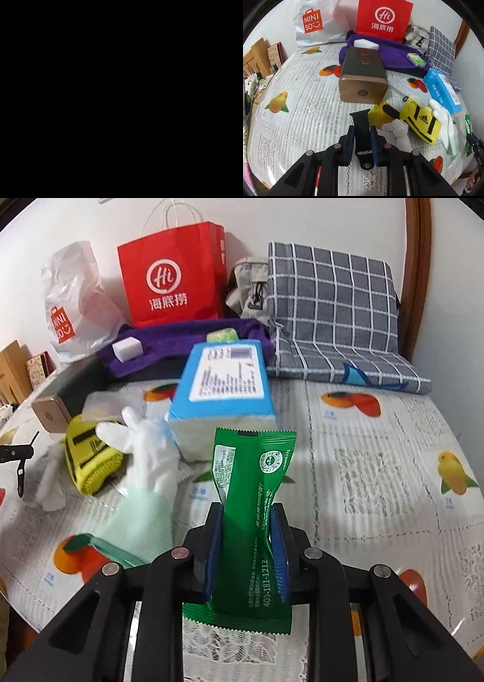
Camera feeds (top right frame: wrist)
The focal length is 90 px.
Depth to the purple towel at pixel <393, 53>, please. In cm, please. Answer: roughly 32.7 centimetres
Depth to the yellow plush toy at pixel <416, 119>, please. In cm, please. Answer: roughly 15.0 centimetres
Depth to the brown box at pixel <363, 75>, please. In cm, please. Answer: roughly 13.9 centimetres
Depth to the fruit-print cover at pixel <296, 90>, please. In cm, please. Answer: roughly 18.1 centimetres
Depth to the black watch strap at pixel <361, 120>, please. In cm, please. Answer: roughly 12.6 centimetres
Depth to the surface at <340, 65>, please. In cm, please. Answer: roughly 24.0 centimetres
